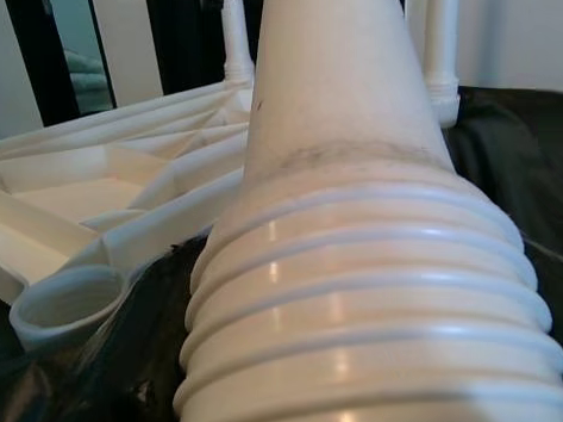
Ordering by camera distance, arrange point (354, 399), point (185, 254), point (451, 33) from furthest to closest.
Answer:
point (451, 33) → point (185, 254) → point (354, 399)

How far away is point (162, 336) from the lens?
65 mm

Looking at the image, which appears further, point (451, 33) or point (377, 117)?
point (451, 33)

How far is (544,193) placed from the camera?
33.9cm

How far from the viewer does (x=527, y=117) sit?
53.2cm

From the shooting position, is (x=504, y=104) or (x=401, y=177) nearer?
(x=401, y=177)

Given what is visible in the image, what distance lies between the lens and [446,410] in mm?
51

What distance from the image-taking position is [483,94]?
2.005 feet

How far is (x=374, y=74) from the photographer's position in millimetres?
73

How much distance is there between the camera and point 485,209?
0.06 m

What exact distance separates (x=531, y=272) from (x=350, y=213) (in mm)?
27

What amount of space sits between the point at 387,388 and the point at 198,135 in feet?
1.50

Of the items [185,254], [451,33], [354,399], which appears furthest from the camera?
[451,33]

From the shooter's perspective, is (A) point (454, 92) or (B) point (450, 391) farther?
(A) point (454, 92)

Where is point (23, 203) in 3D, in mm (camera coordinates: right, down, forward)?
(-191, -6, 358)

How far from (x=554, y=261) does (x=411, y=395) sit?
0.110 feet

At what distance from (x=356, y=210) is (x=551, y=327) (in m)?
0.03

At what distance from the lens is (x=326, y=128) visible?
65 mm

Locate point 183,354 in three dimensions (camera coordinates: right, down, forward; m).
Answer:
(-0.013, 0.019, 0.062)

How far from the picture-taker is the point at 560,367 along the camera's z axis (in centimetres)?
5.9

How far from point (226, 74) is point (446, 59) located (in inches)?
13.15

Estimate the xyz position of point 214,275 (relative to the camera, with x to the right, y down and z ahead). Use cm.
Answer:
(-0.8, 0.8, 6.1)
